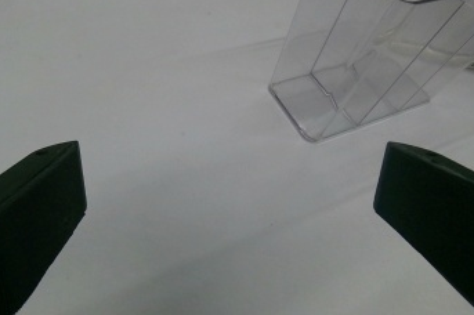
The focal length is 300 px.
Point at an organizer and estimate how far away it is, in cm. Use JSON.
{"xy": [383, 39], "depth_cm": 13.6}
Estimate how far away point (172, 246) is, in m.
0.157
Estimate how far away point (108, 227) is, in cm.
15.9
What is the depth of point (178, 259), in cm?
15.4
